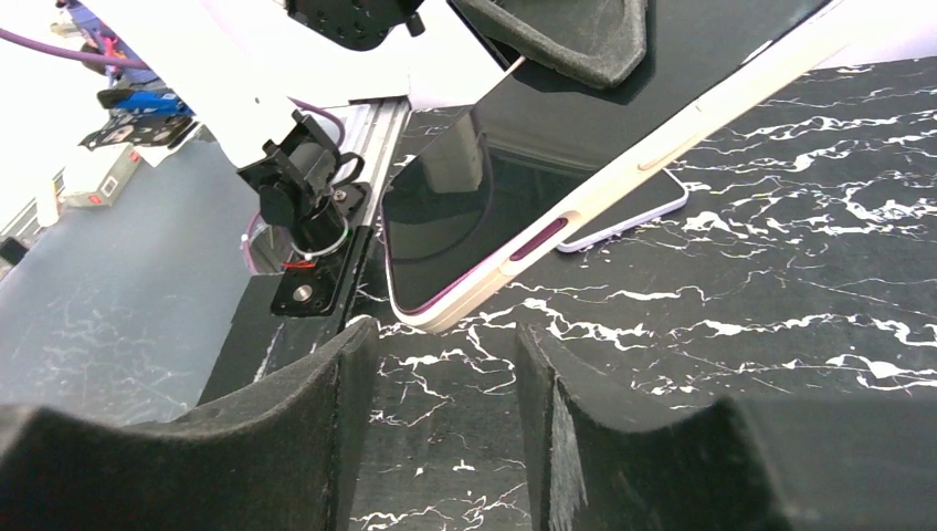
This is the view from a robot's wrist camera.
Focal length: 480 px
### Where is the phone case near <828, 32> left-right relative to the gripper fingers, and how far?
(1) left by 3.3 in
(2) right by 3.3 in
(2) right by 3.3 in

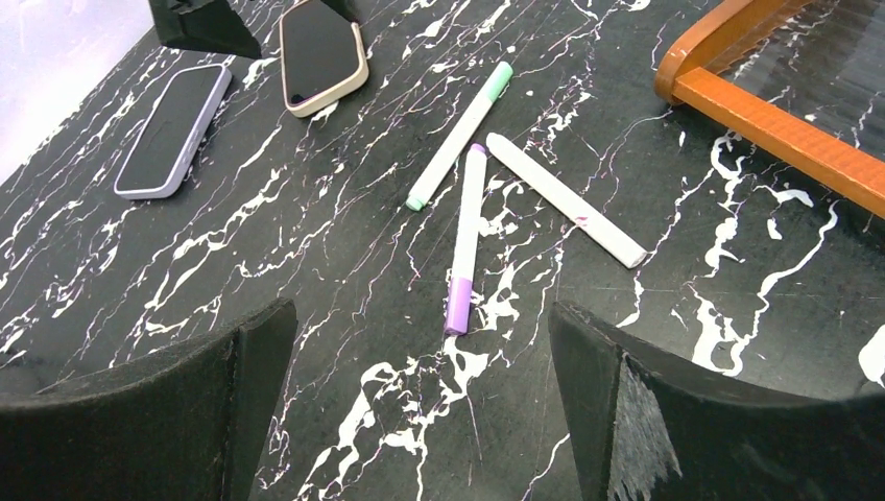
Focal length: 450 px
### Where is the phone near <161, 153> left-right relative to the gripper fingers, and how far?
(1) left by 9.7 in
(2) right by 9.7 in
(1) left by 9.7 in

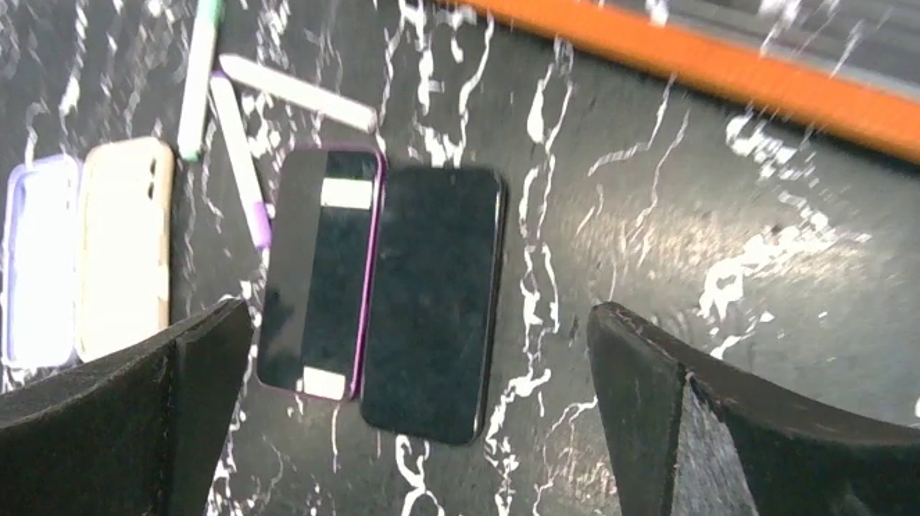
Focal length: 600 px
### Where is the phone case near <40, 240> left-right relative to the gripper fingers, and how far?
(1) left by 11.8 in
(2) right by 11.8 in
(1) left by 11.8 in

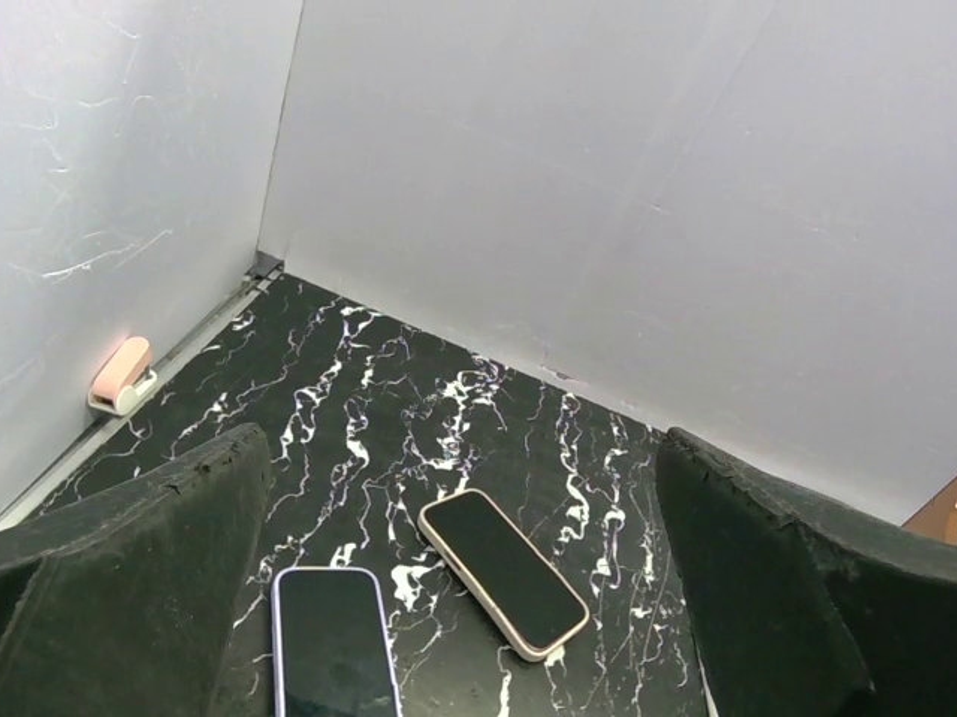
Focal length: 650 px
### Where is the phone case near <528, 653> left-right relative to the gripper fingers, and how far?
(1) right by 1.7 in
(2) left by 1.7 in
(1) right by 1.7 in

